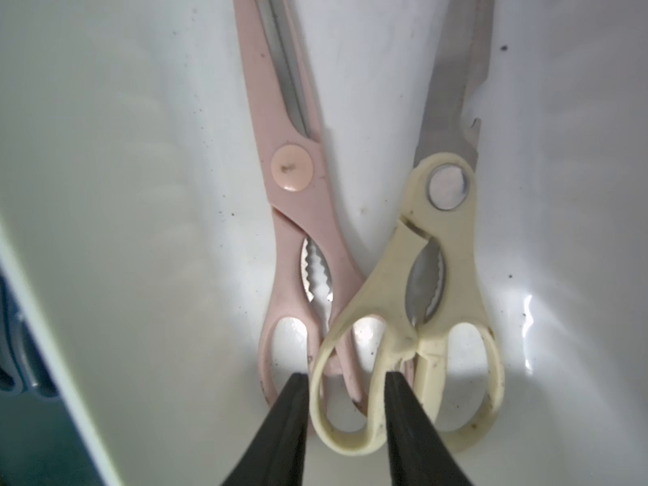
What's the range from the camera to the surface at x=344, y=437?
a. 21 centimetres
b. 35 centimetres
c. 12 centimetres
c
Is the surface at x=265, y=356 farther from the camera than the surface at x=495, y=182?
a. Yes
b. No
a
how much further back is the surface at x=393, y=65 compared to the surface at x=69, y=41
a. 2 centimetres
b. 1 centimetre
a
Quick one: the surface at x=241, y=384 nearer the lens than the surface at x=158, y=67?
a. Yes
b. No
b
